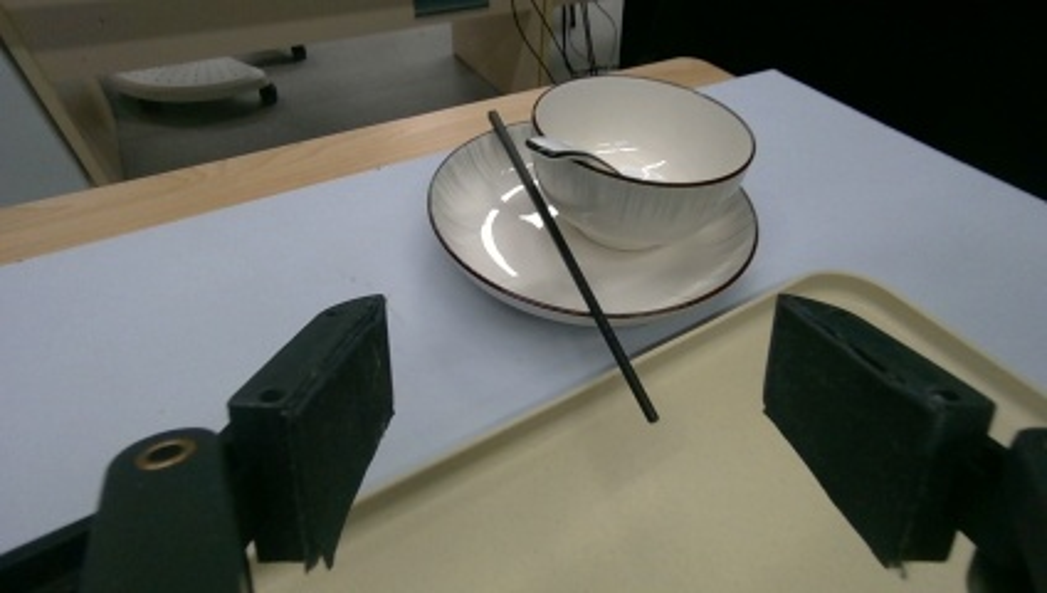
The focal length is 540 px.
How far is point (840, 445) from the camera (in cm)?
7.6
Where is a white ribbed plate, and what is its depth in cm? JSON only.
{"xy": [648, 282], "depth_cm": 28.5}
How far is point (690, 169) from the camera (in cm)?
30.5
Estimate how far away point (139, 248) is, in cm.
29.7
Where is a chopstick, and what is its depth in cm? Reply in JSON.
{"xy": [492, 114], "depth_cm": 34.2}
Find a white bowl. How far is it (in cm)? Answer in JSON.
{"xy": [670, 137], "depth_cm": 31.5}
